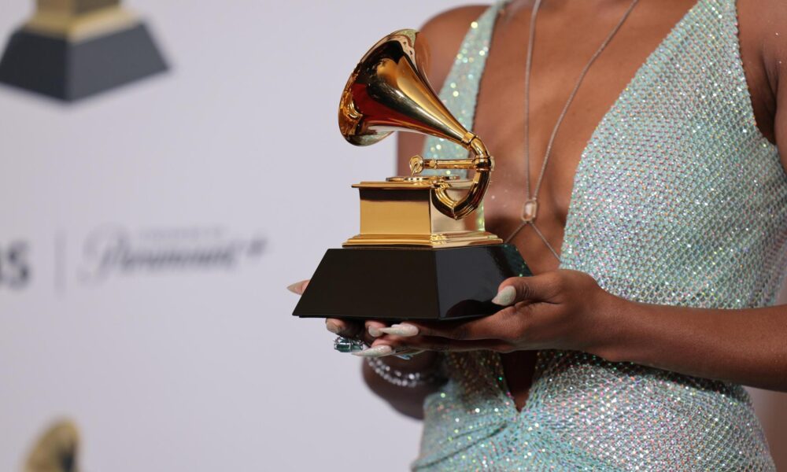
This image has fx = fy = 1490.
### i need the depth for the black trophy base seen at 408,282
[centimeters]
I'd estimate 118.6 cm.

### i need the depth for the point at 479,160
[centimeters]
I'd estimate 123.6 cm.

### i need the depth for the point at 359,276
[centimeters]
I'd estimate 121.4 cm.

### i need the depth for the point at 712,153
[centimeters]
I'd estimate 131.8 cm.

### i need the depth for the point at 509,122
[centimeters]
I'd estimate 143.7 cm.

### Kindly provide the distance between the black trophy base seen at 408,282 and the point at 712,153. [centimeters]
I'd say 32.0 cm.

